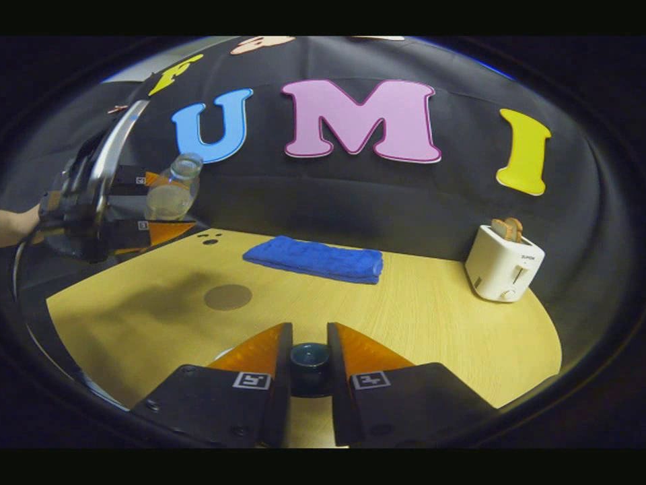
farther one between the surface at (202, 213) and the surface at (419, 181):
the surface at (202, 213)
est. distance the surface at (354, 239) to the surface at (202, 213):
58.4 cm
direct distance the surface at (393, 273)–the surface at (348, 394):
49.6 cm
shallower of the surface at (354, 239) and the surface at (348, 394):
the surface at (348, 394)
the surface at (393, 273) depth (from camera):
53.0 cm
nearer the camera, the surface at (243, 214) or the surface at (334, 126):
the surface at (334, 126)
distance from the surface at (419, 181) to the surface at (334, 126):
25.1 cm
